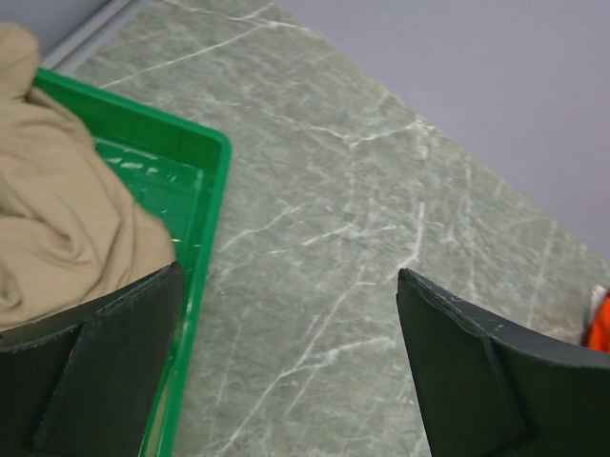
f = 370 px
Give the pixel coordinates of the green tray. (205,190)
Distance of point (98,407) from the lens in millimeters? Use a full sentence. Point (98,407) is at a depth of 89 mm.
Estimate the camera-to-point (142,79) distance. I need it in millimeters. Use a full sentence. Point (142,79) is at a depth of 423 mm.
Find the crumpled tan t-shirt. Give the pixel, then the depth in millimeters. (57,209), 297 mm
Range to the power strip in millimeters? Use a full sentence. I can't spot any power strip.
